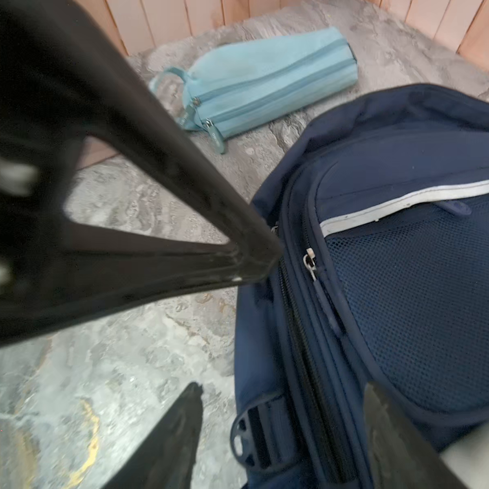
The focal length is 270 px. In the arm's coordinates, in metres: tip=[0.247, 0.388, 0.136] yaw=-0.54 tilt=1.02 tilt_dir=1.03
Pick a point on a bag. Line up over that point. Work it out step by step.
Bag: at (256, 80)
Where the gripper would land: (278, 404)
Offset right in the image ~ -0.027 m
Offset up in the image ~ 0.309 m
Image right, in the arm's axes = (cos(yaw), sin(yaw)) = (cos(-0.54), sin(-0.54)) = (0.858, -0.514)
Image up, in the arm's axes = (-sin(yaw), cos(yaw)) = (0.514, 0.858)
Move = offset right * image right + offset up * image up = -0.027 * (0.858, -0.514) + 0.309 * (0.514, 0.858) = (0.136, 0.279) m
Target = tip + move = (0.247, 0.388) + (0.136, 0.279) = (0.383, 0.667) m
Distance to move = sqrt(0.136**2 + 0.279**2) = 0.310 m
Already lined up (within 0.02 m)? 0.310 >= 0.02, so no
